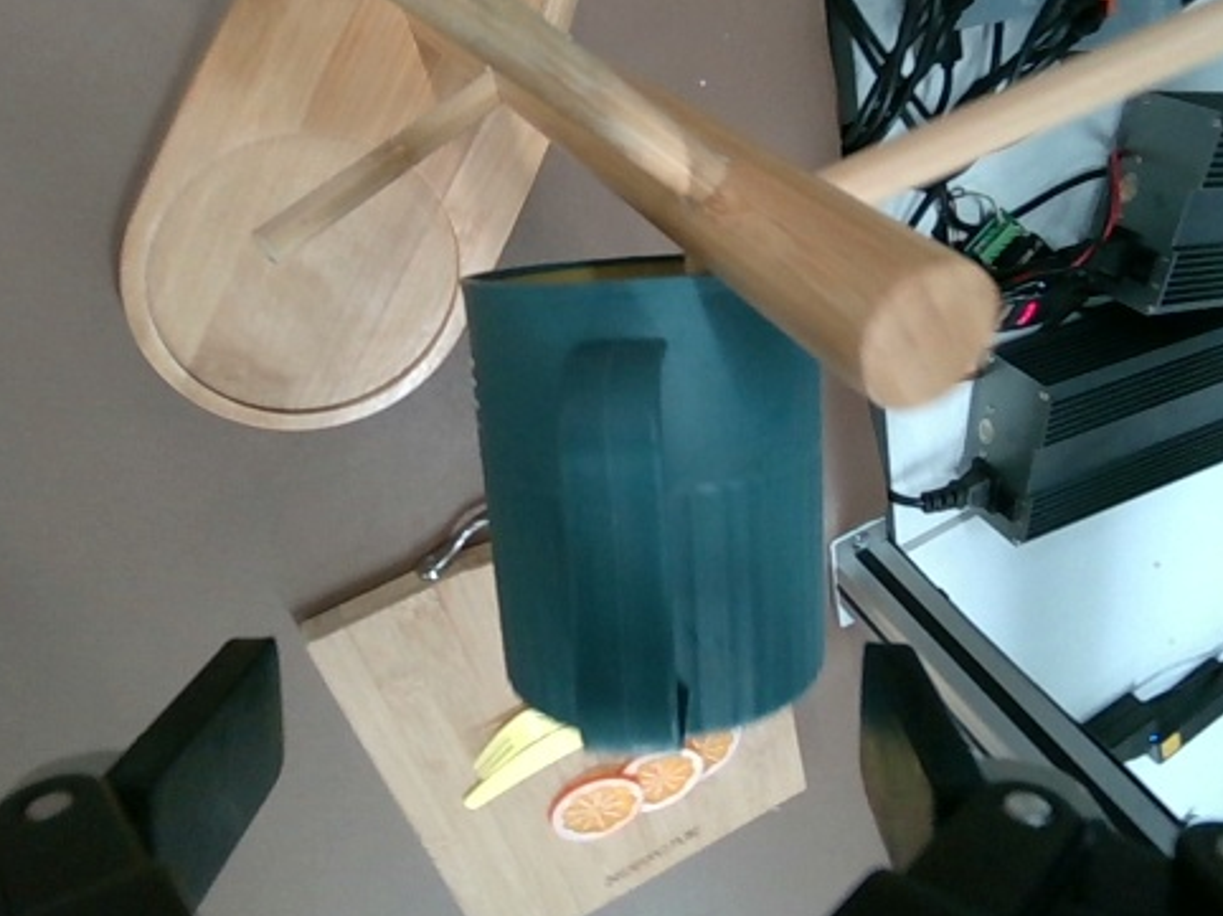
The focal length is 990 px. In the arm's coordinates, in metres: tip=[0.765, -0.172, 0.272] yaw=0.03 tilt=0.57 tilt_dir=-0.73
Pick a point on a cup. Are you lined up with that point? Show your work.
Cup: at (650, 521)
Where the gripper would land: (307, 203)
Gap right in the image ≈ 0.026 m
Gap up in the image ≈ 0.011 m, ignoring height (the point only appears below the landing spot because of the viewpoint)
Image right, in the arm's axes = (cos(yaw), sin(yaw)) = (cos(0.03), sin(0.03)) = (1.000, 0.030)
Image up, in the arm's axes = (-sin(yaw), cos(yaw)) = (-0.030, 1.000)
Move = gap right · image right + gap up · image up = 0.026 · (1.000, 0.030) + 0.011 · (-0.030, 1.000) = (0.026, 0.012) m
Target = tip + move = (0.765, -0.172) + (0.026, 0.012) = (0.791, -0.160) m
Distance to move = √(0.026² + 0.012²) = 0.029 m
Lined up (within 0.02 m)? 0.029 ≥ 0.02, so no
